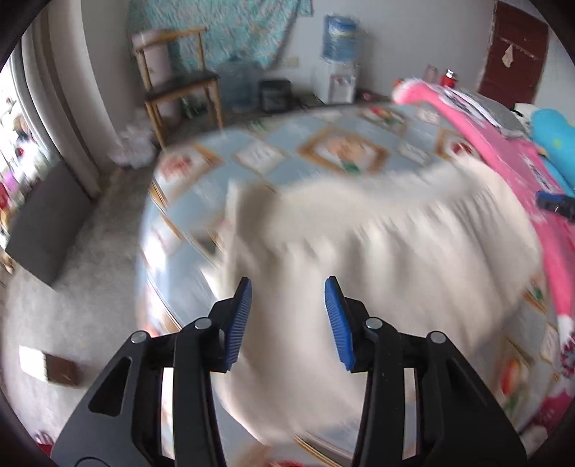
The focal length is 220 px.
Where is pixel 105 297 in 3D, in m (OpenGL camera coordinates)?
(-0.752, -0.282, -0.637)

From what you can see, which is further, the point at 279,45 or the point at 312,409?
the point at 279,45

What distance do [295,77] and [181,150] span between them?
5.261 feet

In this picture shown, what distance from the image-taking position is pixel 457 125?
43.1 cm

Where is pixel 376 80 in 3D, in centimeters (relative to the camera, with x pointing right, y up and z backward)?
(81.0, 137.6, -159.1)

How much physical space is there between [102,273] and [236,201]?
919mm

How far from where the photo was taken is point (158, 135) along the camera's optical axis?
37.13 inches

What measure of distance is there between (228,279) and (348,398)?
0.479ft

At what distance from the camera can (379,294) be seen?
183 millimetres

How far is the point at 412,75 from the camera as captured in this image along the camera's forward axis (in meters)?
1.551

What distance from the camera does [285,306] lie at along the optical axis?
18.2cm

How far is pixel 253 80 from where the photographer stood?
1354 mm

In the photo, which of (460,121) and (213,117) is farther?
(213,117)

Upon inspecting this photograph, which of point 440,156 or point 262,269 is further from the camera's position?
point 440,156

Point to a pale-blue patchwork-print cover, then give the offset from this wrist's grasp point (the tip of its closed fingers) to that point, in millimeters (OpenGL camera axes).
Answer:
(306, 140), offset (30, 192, -240)

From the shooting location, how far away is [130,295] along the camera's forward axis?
2.162 feet

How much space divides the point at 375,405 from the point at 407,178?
29.8 cm

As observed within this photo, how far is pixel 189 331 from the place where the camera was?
0.229 feet

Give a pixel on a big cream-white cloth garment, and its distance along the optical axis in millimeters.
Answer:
(377,244), 207 millimeters
